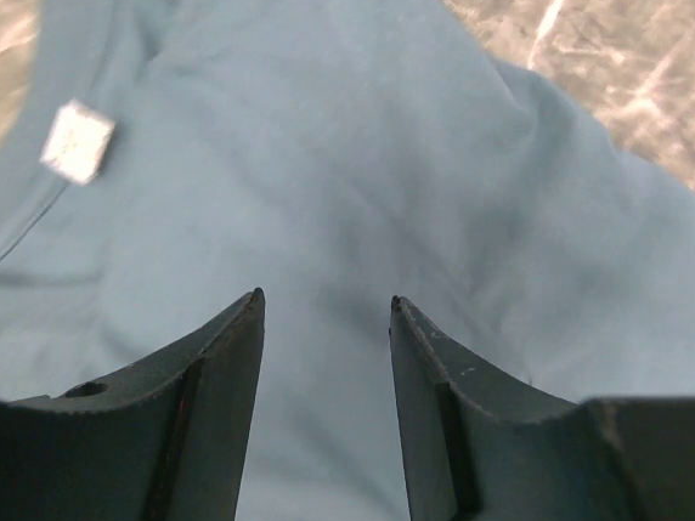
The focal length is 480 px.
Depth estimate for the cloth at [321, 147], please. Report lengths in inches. It's 8.3 in away.
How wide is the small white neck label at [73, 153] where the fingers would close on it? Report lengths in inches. Approximately 0.9 in.
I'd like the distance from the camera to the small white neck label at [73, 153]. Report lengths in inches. It's about 7.5 in away.
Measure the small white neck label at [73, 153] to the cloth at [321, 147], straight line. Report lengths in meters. Somewhere around 0.101 m.
